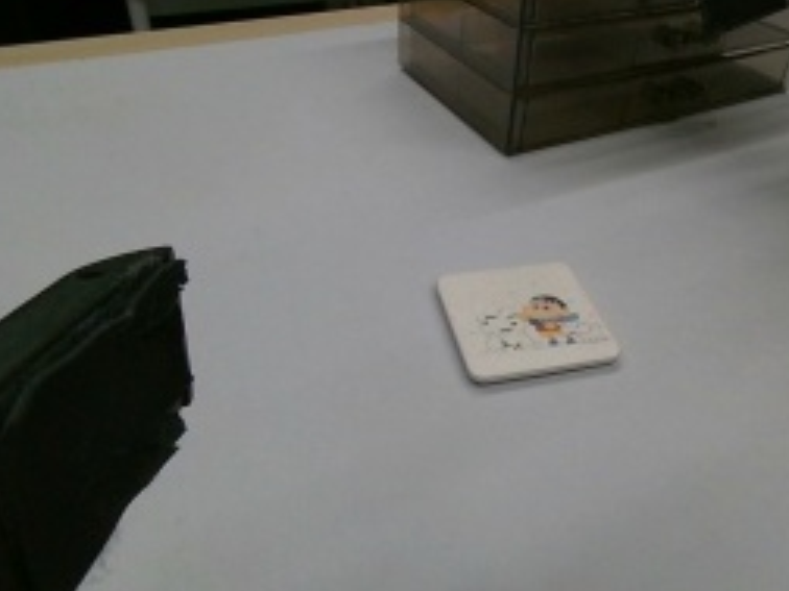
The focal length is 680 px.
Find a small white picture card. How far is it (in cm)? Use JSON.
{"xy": [524, 320], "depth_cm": 25.7}
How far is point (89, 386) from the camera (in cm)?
6.9
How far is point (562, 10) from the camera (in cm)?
33.2
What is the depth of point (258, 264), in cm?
28.0
